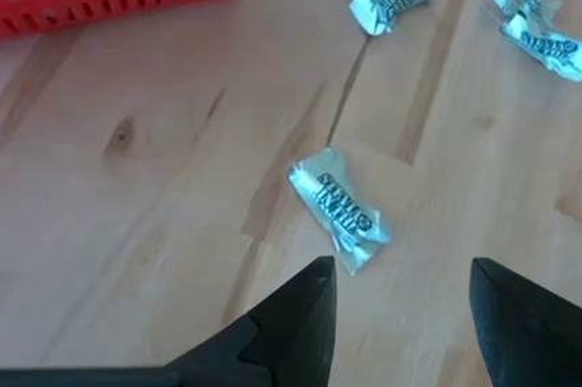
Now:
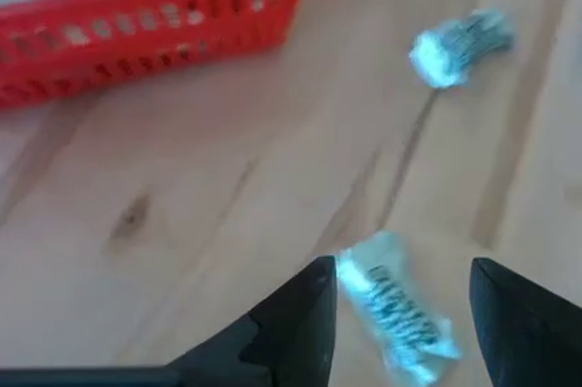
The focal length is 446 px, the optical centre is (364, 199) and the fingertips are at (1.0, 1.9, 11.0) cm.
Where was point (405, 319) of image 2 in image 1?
[346, 212]
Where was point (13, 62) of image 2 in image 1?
out of view
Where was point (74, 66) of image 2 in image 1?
[60, 4]
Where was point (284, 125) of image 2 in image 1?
[245, 62]
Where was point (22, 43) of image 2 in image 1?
out of view
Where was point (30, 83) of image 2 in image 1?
[21, 17]
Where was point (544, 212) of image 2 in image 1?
[453, 135]
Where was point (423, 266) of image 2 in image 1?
[358, 173]
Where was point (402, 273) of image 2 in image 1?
[343, 178]
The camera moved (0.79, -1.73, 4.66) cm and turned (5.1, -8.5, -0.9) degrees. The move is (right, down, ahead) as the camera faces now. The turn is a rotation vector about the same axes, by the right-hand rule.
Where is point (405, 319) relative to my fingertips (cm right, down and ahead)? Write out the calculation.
In image 1: (346, 212)
Lens distortion: small
Corrected for the turn = (346, 212) rotated by (-5.1, 8.5, 0.9) degrees = (412, 252)
Parallax in y = 252 - 319 = -67 px
Pixels from centre = 252 - 199 = 53 px
Depth = (focal length · move down - pixels from centre · move ahead) / parallax = (446 · (-1.73) - 53 · 4.66) / (-67) = (-771.58 - 246.98) / (-67) = -1018.56 / (-67) = 15.2 cm
Right of the camera = (x - centre x) · depth / focal length = (405 - 364) · 15.2 / 446 = 1.4 cm
Down from the camera = (y - centre y) · depth / focal length = (319 - 199) · 15.2 / 446 = 4.1 cm
Offset = (right, down, depth) - fingertips = (1.4, 4.1, 15.2) - (1.0, 1.9, 11.0) = (0.4, 2.2, 4.2) cm
Between the fingers? no
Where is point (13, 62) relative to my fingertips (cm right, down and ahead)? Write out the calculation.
In image 1: out of view, so can't triangulate
Estimated depth ≈ 13.2 cm
Right of the camera ≈ -10.6 cm
Down from the camera ≈ -4.1 cm
Offset = (right, down, depth) - fingertips = (-10.6, -4.1, 13.2) - (1.0, 1.9, 11.0) = (-11.6, -6.0, 2.2) cm
Between the fingers? no
